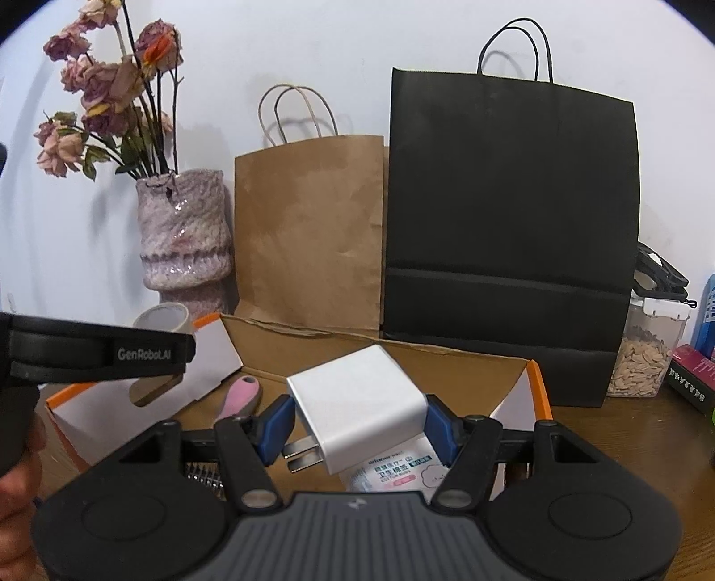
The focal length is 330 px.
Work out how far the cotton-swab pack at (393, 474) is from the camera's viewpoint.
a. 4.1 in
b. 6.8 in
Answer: b
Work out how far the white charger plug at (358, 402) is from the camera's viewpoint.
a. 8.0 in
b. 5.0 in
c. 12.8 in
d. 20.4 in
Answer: b
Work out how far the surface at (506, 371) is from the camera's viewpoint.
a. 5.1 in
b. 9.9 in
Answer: b
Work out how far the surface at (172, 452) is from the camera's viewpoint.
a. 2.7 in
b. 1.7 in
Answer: a
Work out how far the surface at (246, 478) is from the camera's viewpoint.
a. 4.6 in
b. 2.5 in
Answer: b
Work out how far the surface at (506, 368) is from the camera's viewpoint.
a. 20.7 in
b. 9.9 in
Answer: b
